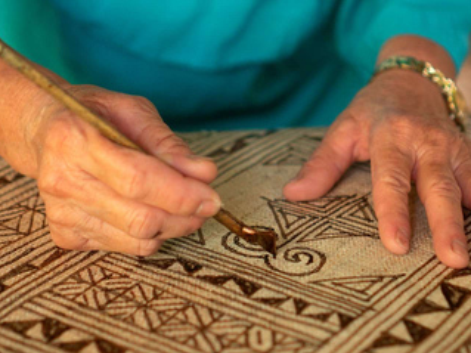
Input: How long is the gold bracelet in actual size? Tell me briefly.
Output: around 6.2 cm
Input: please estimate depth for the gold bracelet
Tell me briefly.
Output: Approximately 69.6 cm.
